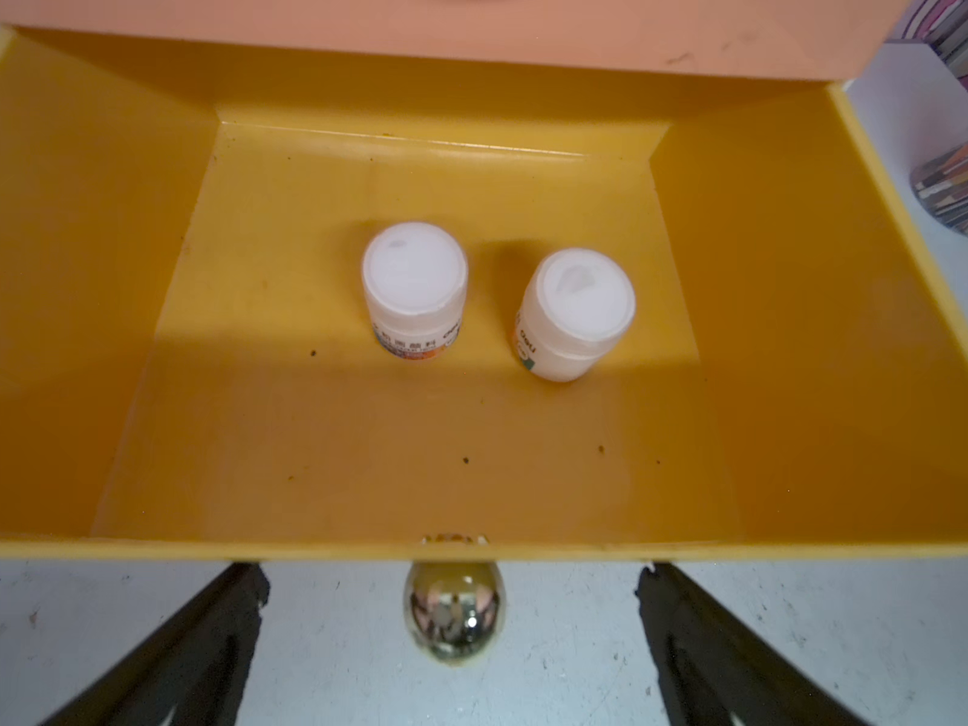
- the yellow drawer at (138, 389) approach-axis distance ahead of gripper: 6.6 centimetres.
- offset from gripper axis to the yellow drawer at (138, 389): Left by 11.4 centimetres / up by 1.0 centimetres.
